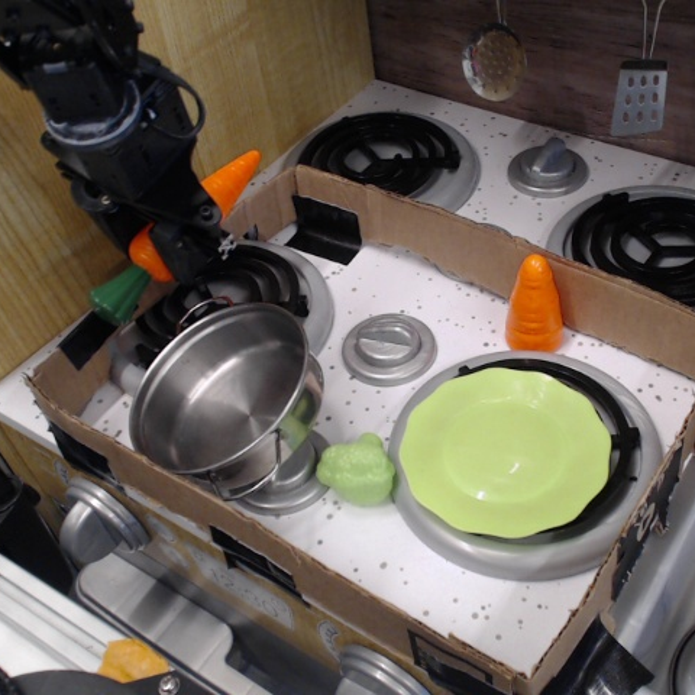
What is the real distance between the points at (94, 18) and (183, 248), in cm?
12.4
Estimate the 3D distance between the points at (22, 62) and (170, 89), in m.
0.065
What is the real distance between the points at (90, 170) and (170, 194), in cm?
3.6
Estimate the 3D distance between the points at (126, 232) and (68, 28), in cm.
13.2
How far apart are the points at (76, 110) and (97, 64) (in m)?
0.026
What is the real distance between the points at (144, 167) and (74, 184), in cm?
5.3
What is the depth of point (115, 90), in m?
0.352
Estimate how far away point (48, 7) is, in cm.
28.8
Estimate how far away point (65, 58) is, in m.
0.330
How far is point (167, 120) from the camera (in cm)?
39.0
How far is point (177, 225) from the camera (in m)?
0.407
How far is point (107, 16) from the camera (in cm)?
33.5
